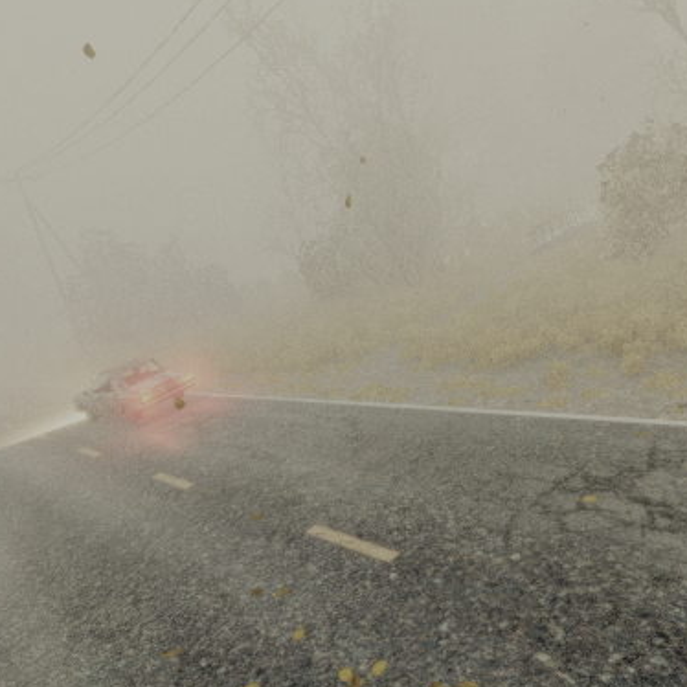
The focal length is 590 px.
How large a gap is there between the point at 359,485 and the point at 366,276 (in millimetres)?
19501

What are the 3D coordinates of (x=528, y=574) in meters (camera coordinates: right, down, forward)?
(1.64, 2.06, 5.03)

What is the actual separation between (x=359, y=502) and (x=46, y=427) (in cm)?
1547

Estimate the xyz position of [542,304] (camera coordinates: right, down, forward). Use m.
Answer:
(4.90, -0.92, 14.39)

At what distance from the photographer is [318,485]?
824 centimetres

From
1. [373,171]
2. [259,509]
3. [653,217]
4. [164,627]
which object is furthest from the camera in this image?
[373,171]

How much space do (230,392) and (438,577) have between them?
12182 millimetres

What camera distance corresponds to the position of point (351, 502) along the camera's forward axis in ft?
24.4

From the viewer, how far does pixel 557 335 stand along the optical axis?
12164 millimetres

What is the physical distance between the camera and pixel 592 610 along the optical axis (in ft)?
14.4

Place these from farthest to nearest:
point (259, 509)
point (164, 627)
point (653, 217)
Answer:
point (653, 217) → point (259, 509) → point (164, 627)

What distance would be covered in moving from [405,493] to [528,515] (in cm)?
174

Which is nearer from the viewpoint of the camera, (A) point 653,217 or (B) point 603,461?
(B) point 603,461

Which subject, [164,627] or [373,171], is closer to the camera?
[164,627]

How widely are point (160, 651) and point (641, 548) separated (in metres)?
4.70

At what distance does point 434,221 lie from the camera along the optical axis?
22028 millimetres

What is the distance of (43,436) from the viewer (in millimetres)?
17963

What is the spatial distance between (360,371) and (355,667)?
33.3 feet

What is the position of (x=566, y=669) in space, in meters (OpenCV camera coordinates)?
(1.58, 2.31, 3.94)

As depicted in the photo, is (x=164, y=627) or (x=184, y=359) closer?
(x=164, y=627)

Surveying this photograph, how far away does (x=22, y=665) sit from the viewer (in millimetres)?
6383
